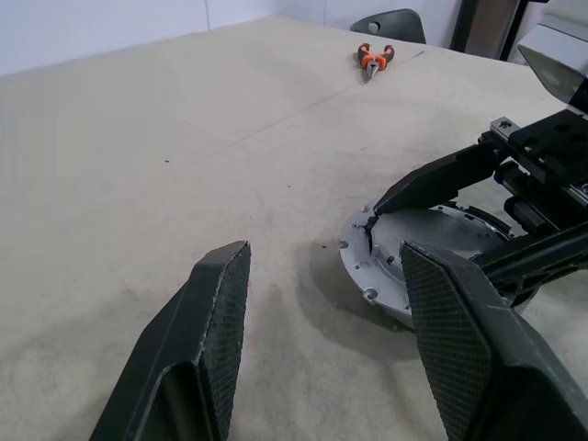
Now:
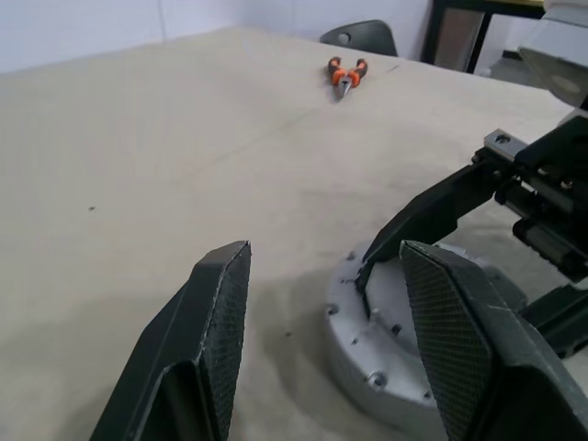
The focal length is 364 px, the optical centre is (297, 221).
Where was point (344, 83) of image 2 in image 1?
[372, 66]
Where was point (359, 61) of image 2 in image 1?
[387, 47]
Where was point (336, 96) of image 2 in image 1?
[364, 78]
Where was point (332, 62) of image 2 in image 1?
[361, 48]
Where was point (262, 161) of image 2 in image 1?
[298, 130]
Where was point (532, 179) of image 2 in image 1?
moved
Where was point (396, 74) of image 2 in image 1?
[421, 59]
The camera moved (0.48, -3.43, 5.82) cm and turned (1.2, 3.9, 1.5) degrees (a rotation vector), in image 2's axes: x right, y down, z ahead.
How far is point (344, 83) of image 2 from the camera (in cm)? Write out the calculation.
In image 1: (372, 66)
Lens distortion: small
With the camera's turn undone = (372, 66) rotated by (-1.2, -3.9, -1.5) degrees = (342, 75)
Shift in y = 75 - 83 = -8 px, too small to triangulate
Estimated depth ≈ 49.8 cm
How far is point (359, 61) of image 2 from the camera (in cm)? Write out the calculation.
In image 1: (387, 47)
Lens distortion: small
With the camera's turn undone = (387, 47) rotated by (-1.2, -3.9, -1.5) degrees = (356, 57)
Shift in y = 57 - 61 = -4 px, too small to triangulate
Estimated depth ≈ 55.8 cm
